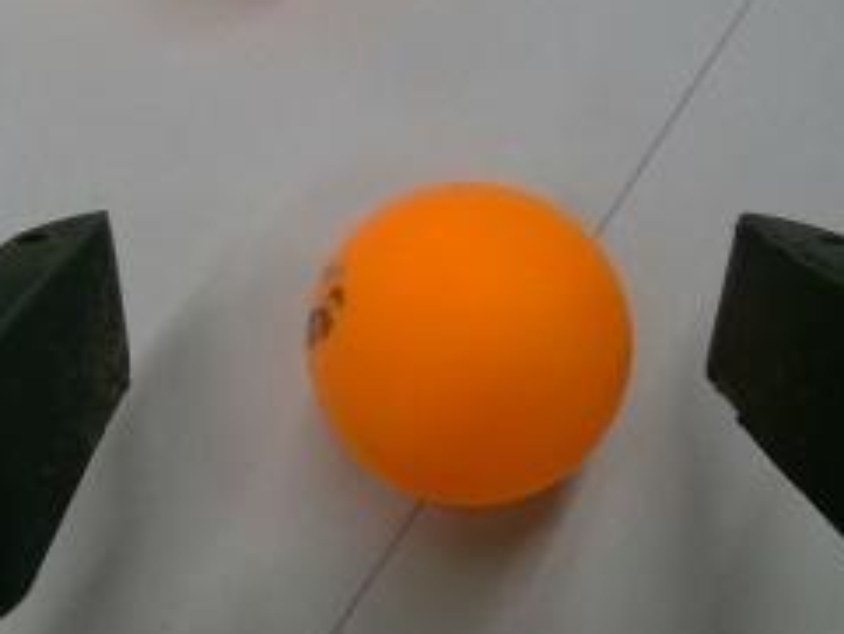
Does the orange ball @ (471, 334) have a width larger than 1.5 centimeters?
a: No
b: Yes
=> b
